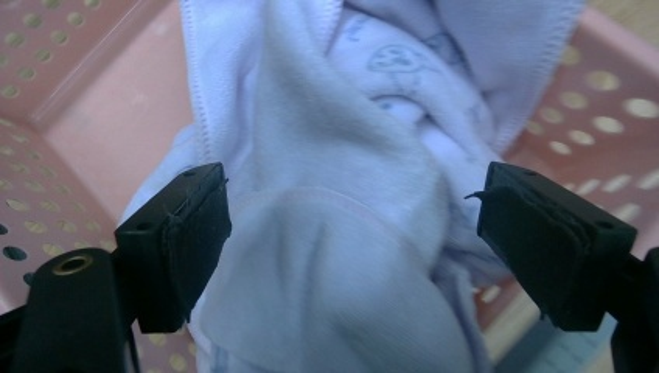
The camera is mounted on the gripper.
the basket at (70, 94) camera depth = 22.5cm
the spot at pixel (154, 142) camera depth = 21.1cm
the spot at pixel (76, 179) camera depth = 21.1cm
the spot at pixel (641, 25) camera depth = 18.3cm
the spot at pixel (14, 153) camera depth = 18.7cm
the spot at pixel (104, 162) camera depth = 21.4cm
